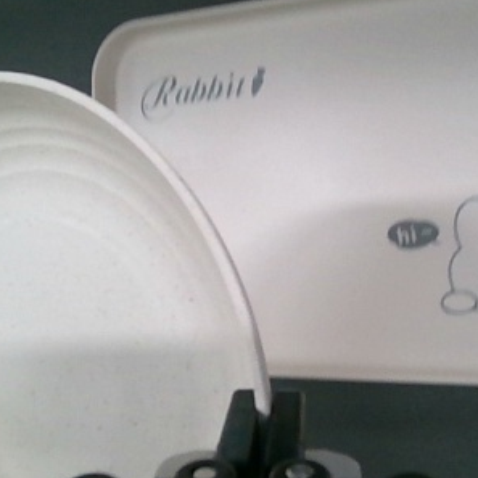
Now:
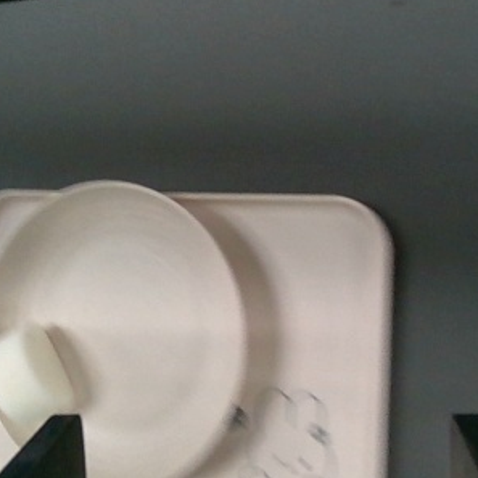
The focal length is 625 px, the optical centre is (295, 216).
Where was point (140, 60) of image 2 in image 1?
out of view
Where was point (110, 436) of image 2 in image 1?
[276, 279]
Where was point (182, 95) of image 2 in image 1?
out of view
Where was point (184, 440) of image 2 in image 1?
[366, 270]
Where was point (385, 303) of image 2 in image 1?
out of view
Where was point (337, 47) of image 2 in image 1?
out of view
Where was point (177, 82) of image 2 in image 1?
out of view
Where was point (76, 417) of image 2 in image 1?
on the gripper
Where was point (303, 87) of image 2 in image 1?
out of view
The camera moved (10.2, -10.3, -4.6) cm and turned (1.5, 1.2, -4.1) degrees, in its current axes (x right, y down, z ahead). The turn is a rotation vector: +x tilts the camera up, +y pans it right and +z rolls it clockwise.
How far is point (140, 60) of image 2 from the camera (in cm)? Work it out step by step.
Same point in image 1: out of view, so can't triangulate
Depth ≈ 43.7 cm
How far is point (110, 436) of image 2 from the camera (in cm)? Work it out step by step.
Same point in image 1: (276, 279)
Lens distortion: small
Without the rotation = (276, 279) rotated by (-1.5, -1.2, 4.1) degrees = (258, 294)
Parallax in x = 258 − 110 = 148 px
Pixels from centre = 258 − 295 = -37 px
Depth = (focal length × move right − pixels from centre × move ahead) ÷ parallax = (625 × 10.2 − (-37) × (-4.6)) ÷ 148 = (6375 − 170.2) ÷ 148 = 6204.8 ÷ 148 = 41.9 cm
